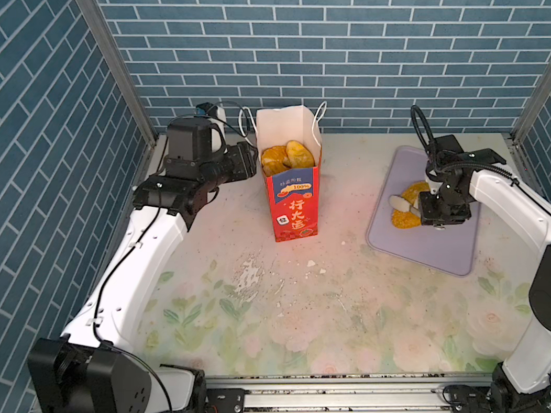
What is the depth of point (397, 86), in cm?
114.0
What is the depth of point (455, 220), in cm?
81.4
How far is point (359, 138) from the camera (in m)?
1.242
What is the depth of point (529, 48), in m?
1.047
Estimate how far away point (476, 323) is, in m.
0.867
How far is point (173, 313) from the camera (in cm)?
88.4
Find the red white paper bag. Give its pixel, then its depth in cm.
(287, 141), 102.8 cm
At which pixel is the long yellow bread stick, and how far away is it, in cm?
(297, 156), 98.7 cm
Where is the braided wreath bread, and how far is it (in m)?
(272, 164), 0.968 m
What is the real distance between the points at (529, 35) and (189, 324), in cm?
111.0
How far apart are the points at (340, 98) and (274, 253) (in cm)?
50.9
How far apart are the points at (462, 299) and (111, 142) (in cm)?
99.9
